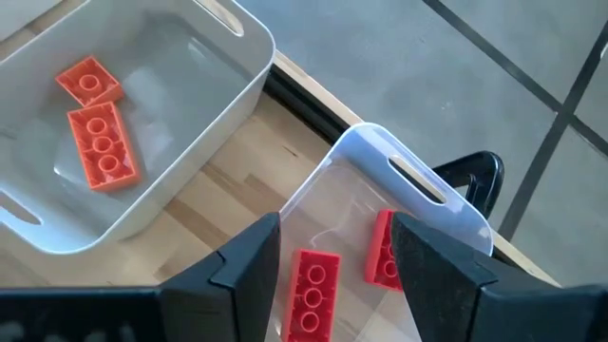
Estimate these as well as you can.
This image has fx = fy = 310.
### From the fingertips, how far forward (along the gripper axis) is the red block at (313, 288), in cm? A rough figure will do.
10

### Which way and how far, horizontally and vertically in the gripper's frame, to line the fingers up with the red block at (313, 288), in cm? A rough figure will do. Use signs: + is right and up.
[-1, -11]

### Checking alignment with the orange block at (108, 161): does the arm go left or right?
left

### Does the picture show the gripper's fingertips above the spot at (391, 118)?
no

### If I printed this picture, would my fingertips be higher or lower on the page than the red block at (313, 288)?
higher

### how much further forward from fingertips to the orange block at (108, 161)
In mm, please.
126

